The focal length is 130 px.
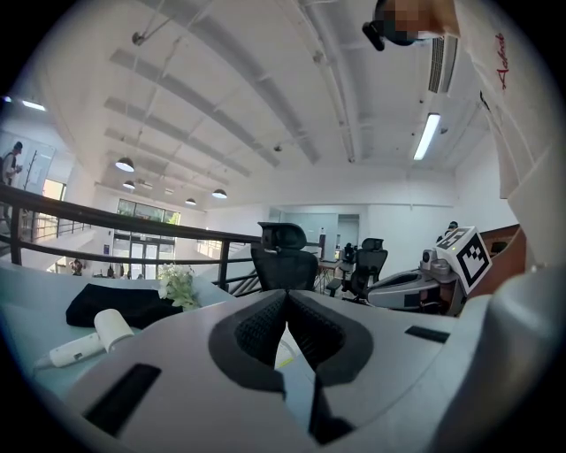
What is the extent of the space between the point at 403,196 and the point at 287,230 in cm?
363.1

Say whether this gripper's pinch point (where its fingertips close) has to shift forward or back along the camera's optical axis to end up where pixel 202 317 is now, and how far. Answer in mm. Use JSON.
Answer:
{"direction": "back", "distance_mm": 55}

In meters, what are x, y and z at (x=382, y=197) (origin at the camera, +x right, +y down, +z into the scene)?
(2.502, -0.671, 2.975)

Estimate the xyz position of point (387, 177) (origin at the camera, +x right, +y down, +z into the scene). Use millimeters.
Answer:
(2727, -1239, 2947)

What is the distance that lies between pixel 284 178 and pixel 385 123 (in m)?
3.367

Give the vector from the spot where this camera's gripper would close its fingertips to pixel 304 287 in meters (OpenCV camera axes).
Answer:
(0.103, 0.317, 0.619)

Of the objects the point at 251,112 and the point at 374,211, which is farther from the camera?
the point at 374,211

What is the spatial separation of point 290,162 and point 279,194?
120.6 cm

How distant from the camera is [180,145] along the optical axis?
3.296 metres

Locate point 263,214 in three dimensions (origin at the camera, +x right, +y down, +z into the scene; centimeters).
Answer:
(-82.2, -33.4, 480.1)

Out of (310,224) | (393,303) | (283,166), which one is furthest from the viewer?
(310,224)

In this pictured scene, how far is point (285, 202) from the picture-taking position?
4387mm

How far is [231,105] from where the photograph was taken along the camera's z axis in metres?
2.326

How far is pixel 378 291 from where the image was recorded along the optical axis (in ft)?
0.519

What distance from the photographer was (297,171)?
14.269ft

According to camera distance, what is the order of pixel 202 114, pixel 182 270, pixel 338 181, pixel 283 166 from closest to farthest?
pixel 182 270 < pixel 202 114 < pixel 338 181 < pixel 283 166

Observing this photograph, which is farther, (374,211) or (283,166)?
(283,166)

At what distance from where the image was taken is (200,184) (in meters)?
5.558

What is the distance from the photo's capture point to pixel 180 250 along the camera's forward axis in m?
5.100

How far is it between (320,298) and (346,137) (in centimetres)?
345.8

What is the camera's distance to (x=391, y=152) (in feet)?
8.929

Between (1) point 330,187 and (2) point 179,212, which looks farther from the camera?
(2) point 179,212

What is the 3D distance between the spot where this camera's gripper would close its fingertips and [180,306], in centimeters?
45.9

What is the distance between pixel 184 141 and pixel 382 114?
514.9cm

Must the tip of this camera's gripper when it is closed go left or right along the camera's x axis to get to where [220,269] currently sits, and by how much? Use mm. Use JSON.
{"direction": "left", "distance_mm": 534}

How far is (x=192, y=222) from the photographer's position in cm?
553.3

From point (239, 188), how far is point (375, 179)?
5166 mm
